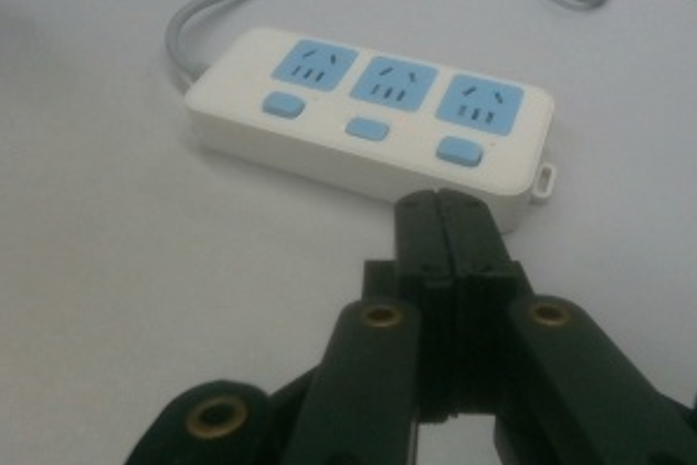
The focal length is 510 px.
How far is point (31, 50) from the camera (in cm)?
31.7
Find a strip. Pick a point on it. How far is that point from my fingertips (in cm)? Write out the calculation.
Where the fingertips would meet: pixel (431, 226), depth ~ 11.2 cm
Strip: pixel (369, 111), depth ~ 23.2 cm
Ahead = object depth - fingertip depth = 23.2 - 11.2 = 12.0 cm
Right of the fingertips ~ -1.9 cm
Down from the fingertips ~ -4.5 cm
Distance = sqrt(ahead**2 + right**2 + down**2) = sqrt(12.0**2 + (-1.9)**2 + (-4.5)**2) = 13.0 cm
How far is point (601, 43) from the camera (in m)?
0.311
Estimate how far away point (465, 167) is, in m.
0.212
